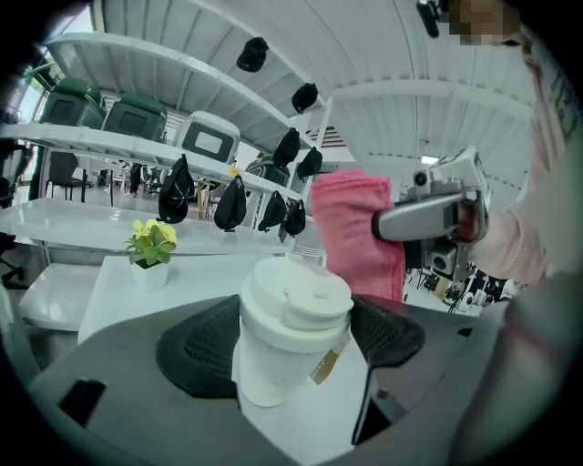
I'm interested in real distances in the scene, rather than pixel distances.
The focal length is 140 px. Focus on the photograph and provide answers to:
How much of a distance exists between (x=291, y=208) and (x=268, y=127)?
2.027 ft

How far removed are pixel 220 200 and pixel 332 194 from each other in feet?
2.023

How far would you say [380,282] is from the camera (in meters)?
0.106

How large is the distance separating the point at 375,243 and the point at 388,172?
4.637 m

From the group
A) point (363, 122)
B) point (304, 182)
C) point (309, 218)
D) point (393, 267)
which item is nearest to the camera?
point (393, 267)

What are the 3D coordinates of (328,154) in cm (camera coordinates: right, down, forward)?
(103.5, -233.3, 380.6)

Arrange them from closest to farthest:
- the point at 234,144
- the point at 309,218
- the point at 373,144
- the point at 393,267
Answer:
the point at 393,267, the point at 234,144, the point at 309,218, the point at 373,144

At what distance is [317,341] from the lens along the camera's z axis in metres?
0.060

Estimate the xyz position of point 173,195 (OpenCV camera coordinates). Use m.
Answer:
(-0.454, -0.135, 0.412)

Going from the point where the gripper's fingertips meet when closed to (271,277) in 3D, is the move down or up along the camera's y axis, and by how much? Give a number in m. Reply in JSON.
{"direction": "up", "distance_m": 0.025}

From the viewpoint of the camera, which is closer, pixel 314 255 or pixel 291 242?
pixel 291 242

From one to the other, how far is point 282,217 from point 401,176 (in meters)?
4.362

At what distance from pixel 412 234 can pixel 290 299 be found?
3.96 inches

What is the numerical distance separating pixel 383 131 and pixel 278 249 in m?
2.929

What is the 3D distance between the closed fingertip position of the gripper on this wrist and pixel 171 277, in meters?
0.376

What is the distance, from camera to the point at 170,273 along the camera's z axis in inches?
11.43

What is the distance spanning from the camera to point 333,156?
145.83 inches

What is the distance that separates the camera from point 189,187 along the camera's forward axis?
0.456m

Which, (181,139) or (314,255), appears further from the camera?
(314,255)

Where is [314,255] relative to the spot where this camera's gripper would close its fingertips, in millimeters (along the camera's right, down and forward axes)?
(192, 186, 1211)

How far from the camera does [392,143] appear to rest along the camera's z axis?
2.241m

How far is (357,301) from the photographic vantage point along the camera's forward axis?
78mm

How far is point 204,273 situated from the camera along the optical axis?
1.176 ft

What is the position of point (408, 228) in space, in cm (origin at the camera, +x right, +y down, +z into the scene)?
(8.7, -0.1, 8.7)

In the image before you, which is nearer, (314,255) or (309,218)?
(309,218)

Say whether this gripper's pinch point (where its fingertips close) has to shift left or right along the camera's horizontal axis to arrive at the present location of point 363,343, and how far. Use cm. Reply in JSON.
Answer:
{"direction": "right", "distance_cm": 3.6}

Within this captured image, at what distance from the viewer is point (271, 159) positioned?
0.959m
